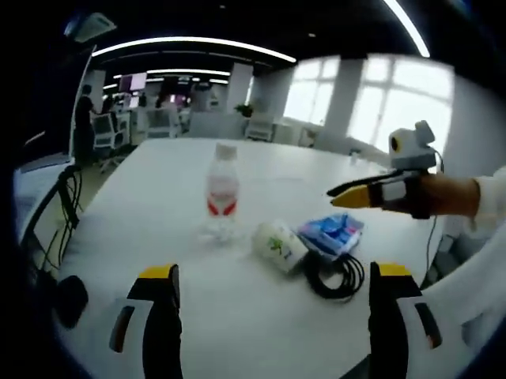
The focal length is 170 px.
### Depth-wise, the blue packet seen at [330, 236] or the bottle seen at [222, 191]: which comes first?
The bottle.

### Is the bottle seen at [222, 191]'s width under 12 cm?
Yep.

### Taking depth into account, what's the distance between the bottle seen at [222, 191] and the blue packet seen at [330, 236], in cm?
Roughly 21.2 cm.

